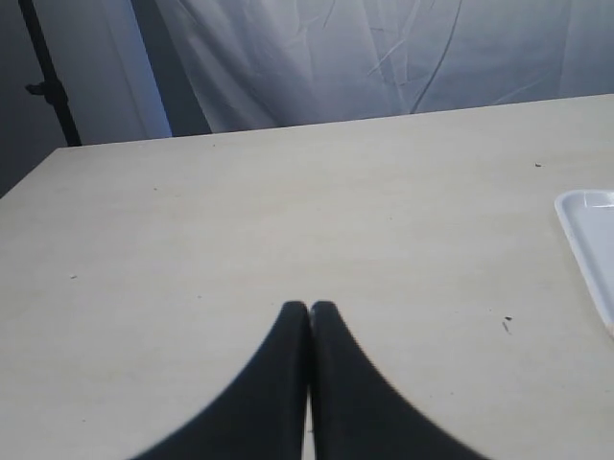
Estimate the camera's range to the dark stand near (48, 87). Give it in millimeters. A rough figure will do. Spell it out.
seven hundred forty-seven millimetres
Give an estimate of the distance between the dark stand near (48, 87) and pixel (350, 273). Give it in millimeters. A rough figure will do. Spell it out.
six hundred fifteen millimetres
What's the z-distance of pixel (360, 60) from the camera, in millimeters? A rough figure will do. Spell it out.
seven hundred seventy-three millimetres
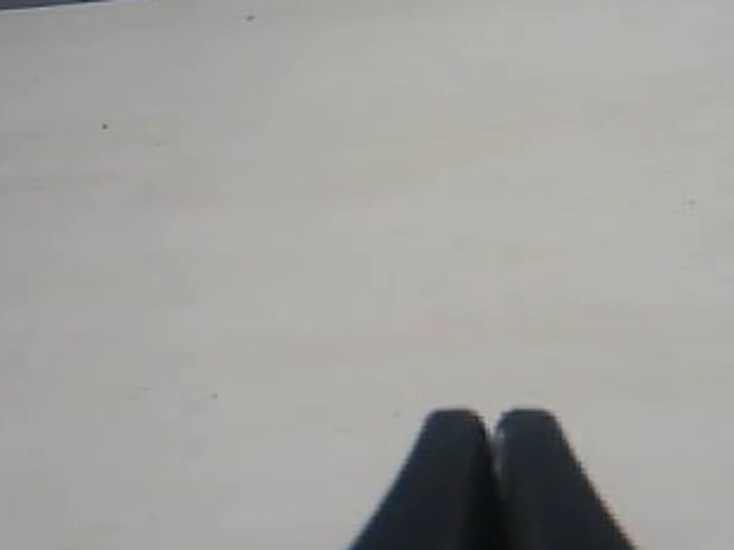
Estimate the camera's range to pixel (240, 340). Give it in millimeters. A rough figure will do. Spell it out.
four hundred twenty-one millimetres
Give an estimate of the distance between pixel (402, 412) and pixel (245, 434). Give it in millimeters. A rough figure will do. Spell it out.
fifty millimetres
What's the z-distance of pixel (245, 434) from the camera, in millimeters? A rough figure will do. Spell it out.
three hundred eighty-two millimetres
